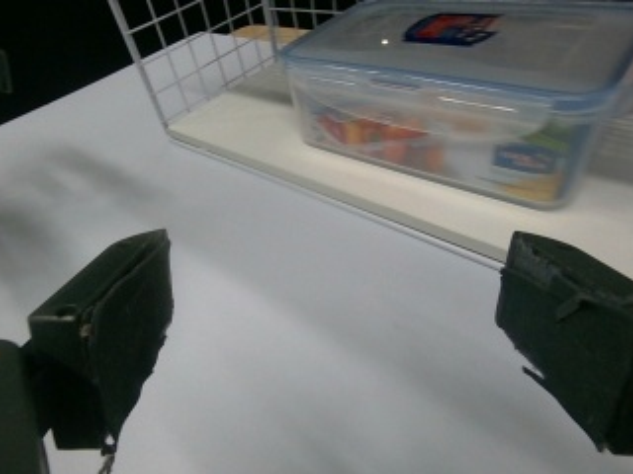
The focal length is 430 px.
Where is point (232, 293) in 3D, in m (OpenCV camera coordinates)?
(-0.048, 0.032, 0.242)

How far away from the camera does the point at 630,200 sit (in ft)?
0.771

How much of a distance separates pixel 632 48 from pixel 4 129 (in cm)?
56.6

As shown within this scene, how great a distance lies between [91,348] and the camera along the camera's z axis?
6.1 cm

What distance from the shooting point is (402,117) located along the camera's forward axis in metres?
0.246

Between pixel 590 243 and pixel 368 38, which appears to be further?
pixel 368 38

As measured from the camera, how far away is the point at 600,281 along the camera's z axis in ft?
0.241

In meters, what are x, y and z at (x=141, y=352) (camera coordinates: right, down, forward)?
(-0.031, 0.021, 0.075)

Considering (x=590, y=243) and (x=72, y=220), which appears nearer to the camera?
(x=590, y=243)

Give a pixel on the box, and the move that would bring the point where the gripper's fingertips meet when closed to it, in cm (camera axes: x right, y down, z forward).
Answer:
[477, 89], offset (7.4, -7.6, 9.5)

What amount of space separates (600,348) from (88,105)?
1.789 feet

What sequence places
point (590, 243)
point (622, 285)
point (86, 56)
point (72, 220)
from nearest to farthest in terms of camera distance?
1. point (622, 285)
2. point (590, 243)
3. point (72, 220)
4. point (86, 56)

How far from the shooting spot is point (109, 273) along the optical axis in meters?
0.071

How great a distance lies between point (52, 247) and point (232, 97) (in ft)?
0.687

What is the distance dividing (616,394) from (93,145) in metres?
0.444

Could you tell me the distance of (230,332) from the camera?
0.221 m

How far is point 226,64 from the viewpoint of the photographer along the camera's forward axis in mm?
513

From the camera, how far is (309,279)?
0.242 metres
